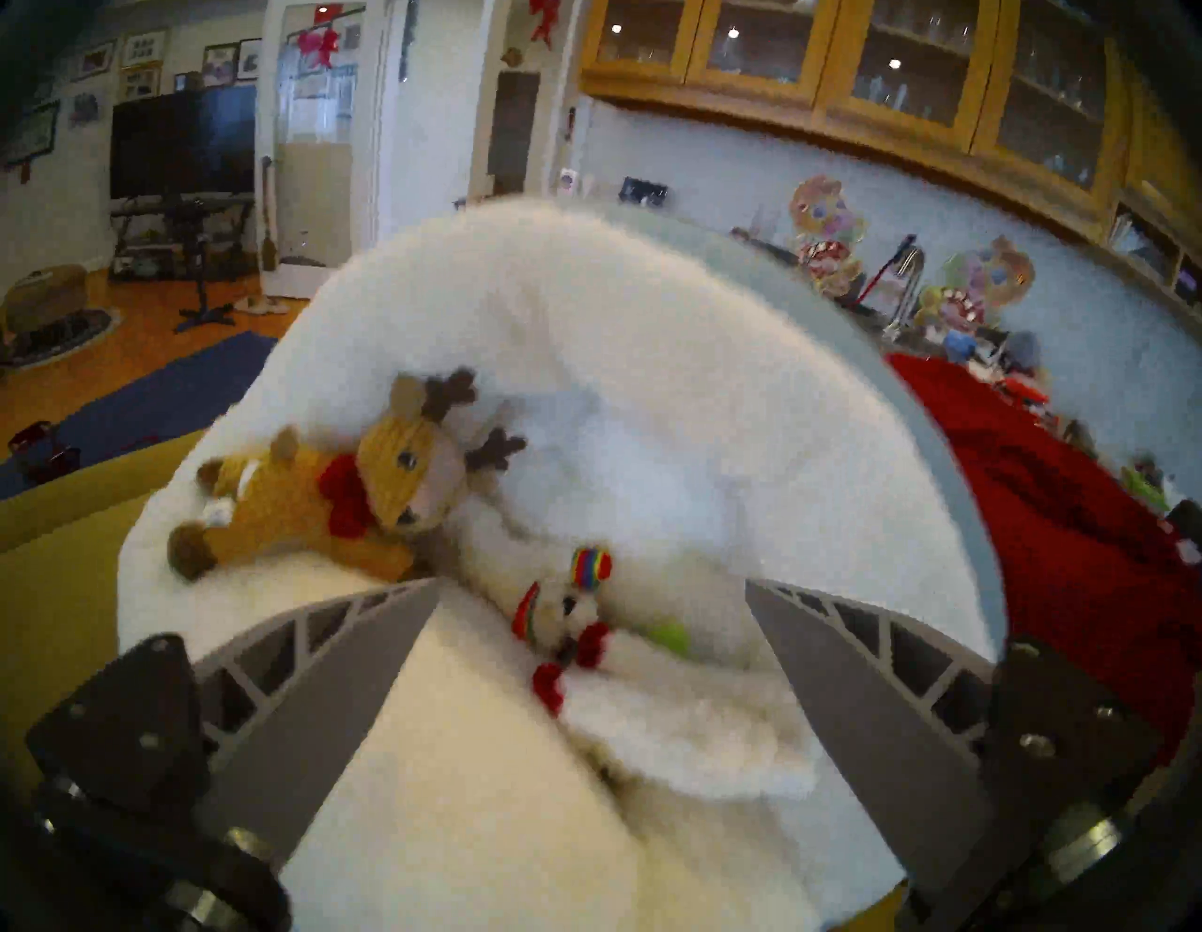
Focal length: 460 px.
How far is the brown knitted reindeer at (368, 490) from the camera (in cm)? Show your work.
True span ~ 20.6 cm
Edge pixels: (181, 574), (503, 431)
Apparent span = sqrt((503 - 181)**2 + (574 - 431)**2) = 352 px
Depth = focal length * true span / apparent span = 460 * 20.6 / 352 = 26.9 cm
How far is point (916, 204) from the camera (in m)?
1.295
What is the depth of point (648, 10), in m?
1.246
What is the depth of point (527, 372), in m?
0.273
